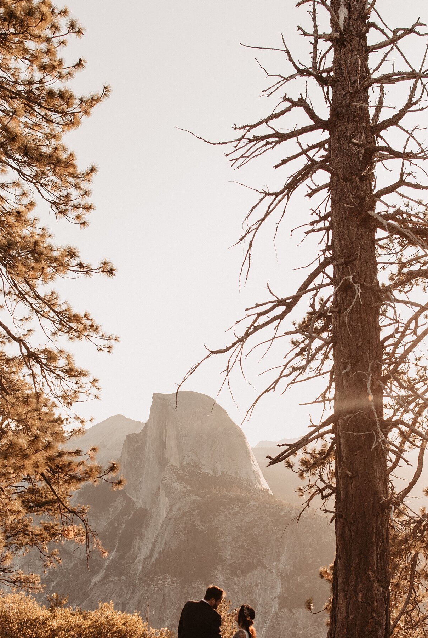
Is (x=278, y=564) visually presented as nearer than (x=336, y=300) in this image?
No

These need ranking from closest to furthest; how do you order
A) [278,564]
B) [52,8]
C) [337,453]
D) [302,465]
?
1. [337,453]
2. [302,465]
3. [52,8]
4. [278,564]

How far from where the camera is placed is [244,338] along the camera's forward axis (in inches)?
191

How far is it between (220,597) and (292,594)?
68784 mm

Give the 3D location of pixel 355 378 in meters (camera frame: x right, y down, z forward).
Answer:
(1.30, 0.56, 4.41)

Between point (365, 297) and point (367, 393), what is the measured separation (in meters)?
0.93

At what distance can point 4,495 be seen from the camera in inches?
289

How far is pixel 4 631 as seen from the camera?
620 centimetres

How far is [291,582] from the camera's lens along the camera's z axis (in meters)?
64.6

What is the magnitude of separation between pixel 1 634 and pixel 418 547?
19.0ft

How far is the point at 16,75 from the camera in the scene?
902 centimetres

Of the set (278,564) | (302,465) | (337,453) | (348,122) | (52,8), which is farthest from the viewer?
(278,564)

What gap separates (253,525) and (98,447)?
71.4 metres

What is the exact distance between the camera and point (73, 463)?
27.3 feet

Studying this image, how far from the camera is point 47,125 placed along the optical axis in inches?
362

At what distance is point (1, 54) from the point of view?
29.4 feet

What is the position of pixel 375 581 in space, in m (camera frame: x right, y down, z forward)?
(1.35, 2.18, 3.77)

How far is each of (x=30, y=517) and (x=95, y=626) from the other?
5.82m

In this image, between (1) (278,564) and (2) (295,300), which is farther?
(1) (278,564)

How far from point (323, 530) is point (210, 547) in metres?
18.0

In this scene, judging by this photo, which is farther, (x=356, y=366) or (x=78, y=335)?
(x=78, y=335)

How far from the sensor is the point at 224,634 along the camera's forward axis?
9.97 metres

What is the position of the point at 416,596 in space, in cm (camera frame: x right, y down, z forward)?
(274, 374, 605)
